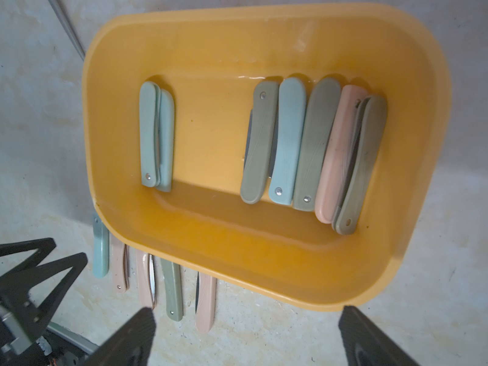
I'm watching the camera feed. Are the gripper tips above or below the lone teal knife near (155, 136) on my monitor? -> Below
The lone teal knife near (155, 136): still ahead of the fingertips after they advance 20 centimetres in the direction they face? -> No
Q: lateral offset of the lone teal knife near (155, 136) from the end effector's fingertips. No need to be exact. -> Left by 4 inches
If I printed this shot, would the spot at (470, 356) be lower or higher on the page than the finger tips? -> Lower
